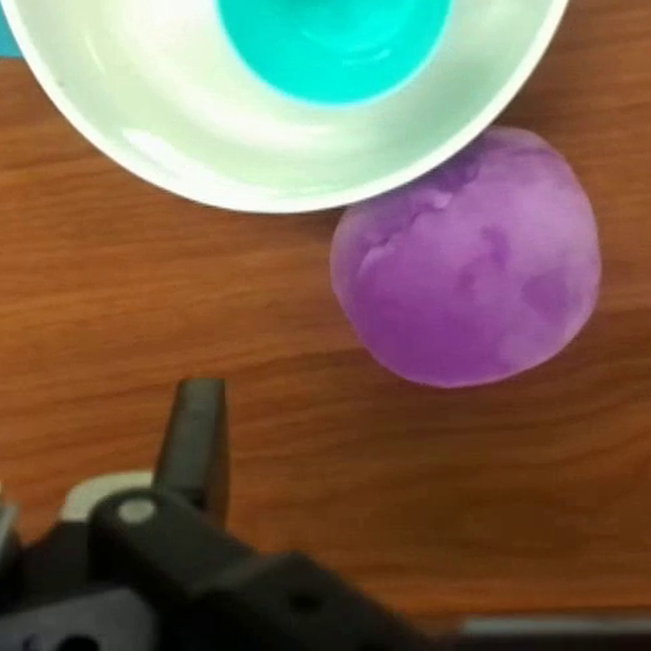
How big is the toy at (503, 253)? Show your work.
Real size ≈ 6.3 cm
Edge pixels: (356, 335), (590, 206)
Apparent size = √((590 - 356)² + (335 - 206)²) = 267 px
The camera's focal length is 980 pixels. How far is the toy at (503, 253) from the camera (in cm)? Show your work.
Distance from the camera = focal length × real size / apparent size = 980 × 6.3 / 267 = 23.1 cm
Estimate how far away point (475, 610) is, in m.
0.312
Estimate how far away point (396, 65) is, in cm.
20.4
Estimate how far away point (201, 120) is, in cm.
26.5
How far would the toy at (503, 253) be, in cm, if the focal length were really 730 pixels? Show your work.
Distance from the camera = focal length × real size / apparent size = 730 × 6.3 / 267 = 17.2 cm
